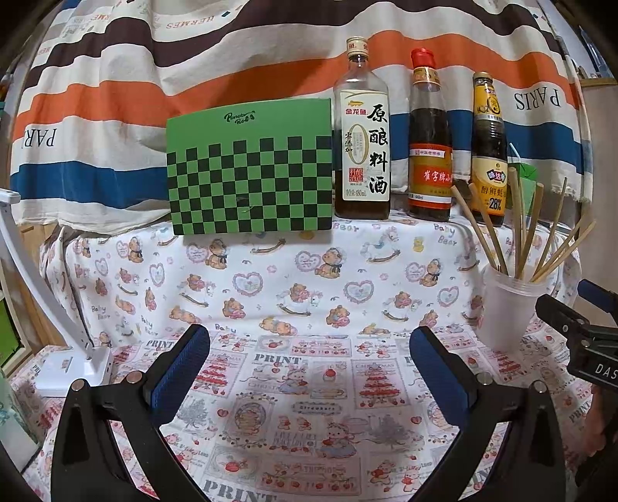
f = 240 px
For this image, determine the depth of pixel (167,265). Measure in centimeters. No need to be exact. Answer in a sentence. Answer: That's 26 cm.
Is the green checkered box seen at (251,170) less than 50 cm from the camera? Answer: Yep.
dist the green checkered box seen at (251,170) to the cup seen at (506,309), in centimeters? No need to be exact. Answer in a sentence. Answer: That's roughly 33 cm.
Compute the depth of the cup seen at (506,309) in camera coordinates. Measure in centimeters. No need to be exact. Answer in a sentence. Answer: I'd say 21 cm.
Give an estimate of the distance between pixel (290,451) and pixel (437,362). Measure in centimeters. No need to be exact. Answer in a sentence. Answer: My estimate is 15 cm.
